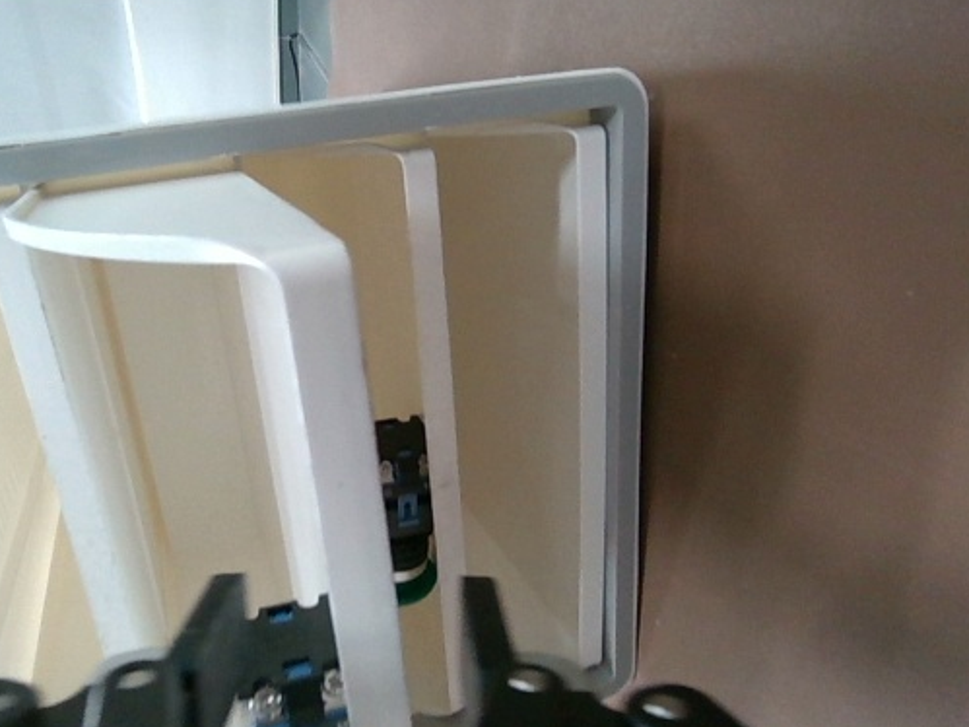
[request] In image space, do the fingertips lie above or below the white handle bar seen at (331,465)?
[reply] below
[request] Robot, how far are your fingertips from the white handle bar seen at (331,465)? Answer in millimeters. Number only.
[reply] 59
